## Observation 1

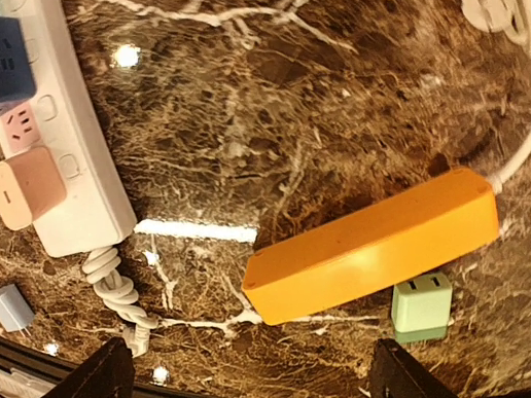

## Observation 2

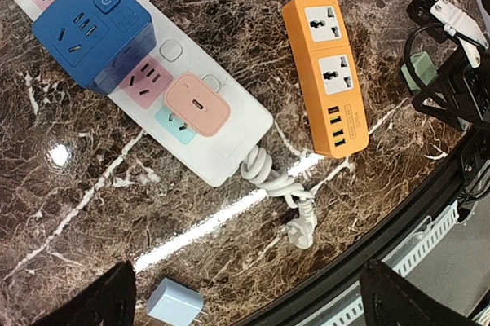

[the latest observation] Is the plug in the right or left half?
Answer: Left
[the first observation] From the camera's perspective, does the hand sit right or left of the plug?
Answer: Right
